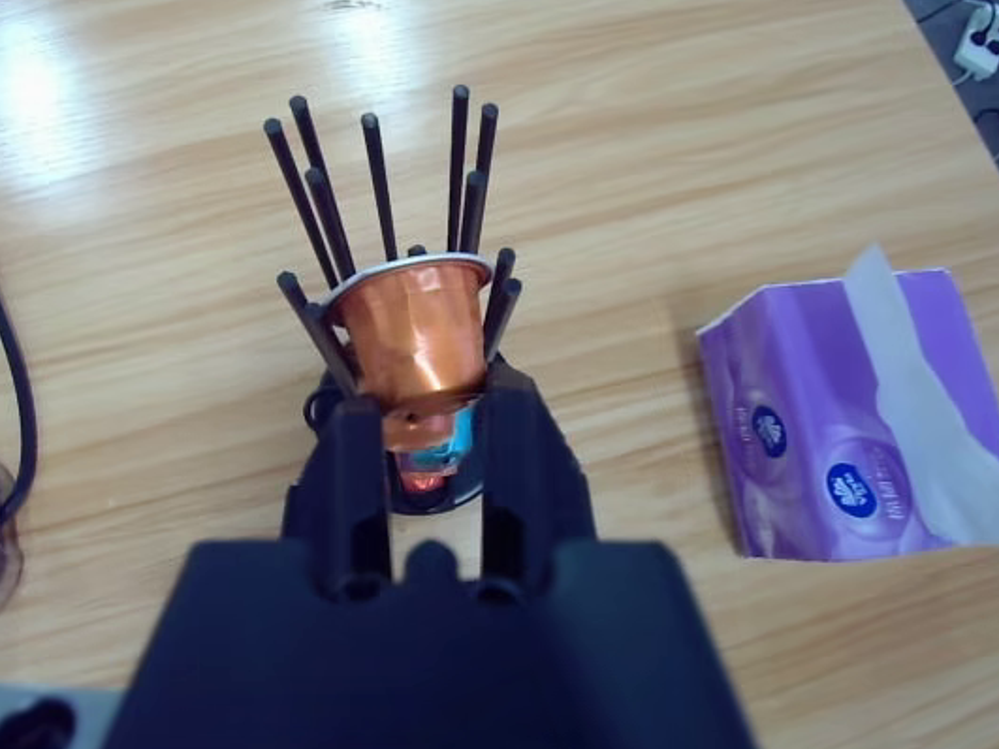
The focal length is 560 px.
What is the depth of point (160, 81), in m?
0.350
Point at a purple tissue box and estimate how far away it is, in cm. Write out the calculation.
Pixel: (853, 416)
Edges: (830, 279), (887, 555)
Size in the image = sqrt((887 - 830)^2 + (555 - 279)^2) = 282 px
Actual size: about 11.9 cm
Distance from the camera = focal length * actual size / size in the image = 560 * 11.9 / 282 = 23.6 cm
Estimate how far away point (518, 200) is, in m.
0.332
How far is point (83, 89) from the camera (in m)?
0.349
